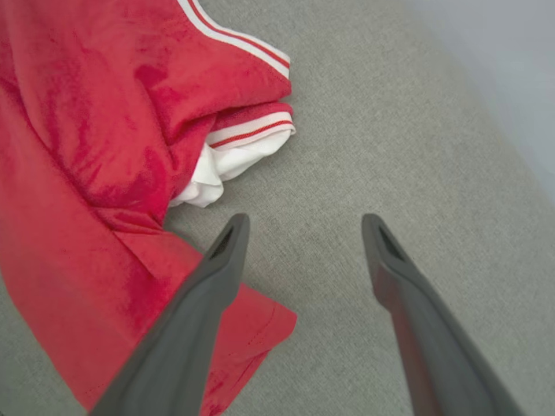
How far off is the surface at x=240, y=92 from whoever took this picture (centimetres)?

20.3

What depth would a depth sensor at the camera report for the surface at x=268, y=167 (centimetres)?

22.4

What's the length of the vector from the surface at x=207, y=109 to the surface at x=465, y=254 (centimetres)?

24.9

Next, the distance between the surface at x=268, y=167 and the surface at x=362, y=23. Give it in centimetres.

18.4

